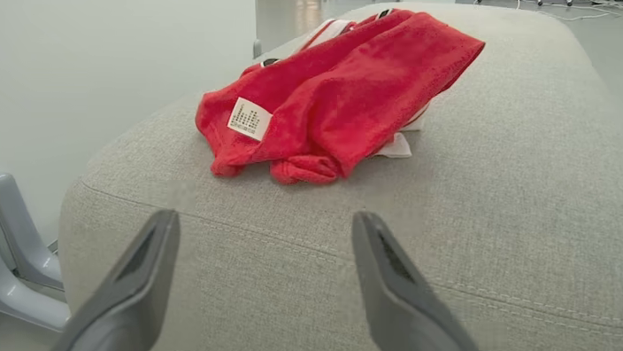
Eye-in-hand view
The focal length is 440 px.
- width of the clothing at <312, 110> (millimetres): 97
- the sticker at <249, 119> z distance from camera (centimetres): 34
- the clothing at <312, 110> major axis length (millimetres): 216
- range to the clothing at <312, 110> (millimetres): 335
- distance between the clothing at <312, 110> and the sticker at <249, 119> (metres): 0.05
